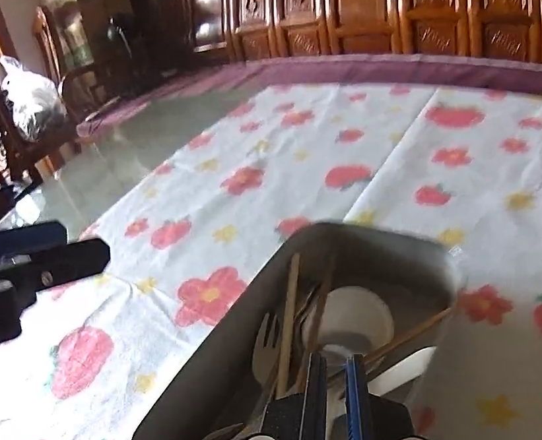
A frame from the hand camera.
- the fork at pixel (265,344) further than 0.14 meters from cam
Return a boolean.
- true
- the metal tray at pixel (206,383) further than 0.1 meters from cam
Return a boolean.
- true
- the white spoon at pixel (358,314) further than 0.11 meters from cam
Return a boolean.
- true
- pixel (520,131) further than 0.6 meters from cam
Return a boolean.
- false
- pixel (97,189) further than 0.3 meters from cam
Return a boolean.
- true
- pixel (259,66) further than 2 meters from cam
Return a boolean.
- false
